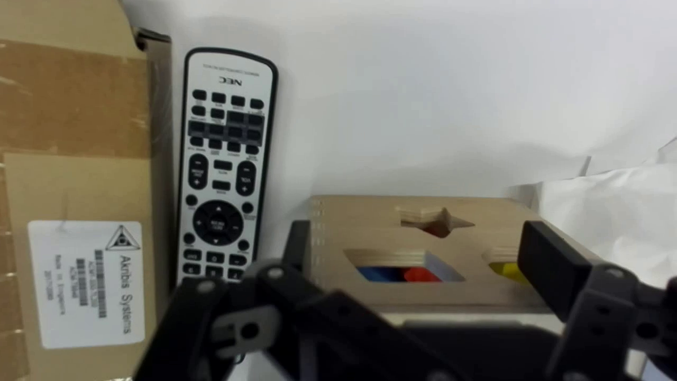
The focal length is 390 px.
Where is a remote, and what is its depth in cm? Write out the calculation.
Pixel: (228, 153)
Opposite edges: (181, 164), (266, 168)
Apparent size = √((266 − 181)² + (168 − 164)²) = 85 px
True size ≈ 4.7 cm
Distance = focal length × true size / apparent size = 390 × 4.7 / 85 = 21.6 cm
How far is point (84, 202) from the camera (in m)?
0.190
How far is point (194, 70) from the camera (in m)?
0.203
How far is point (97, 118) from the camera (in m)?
0.180
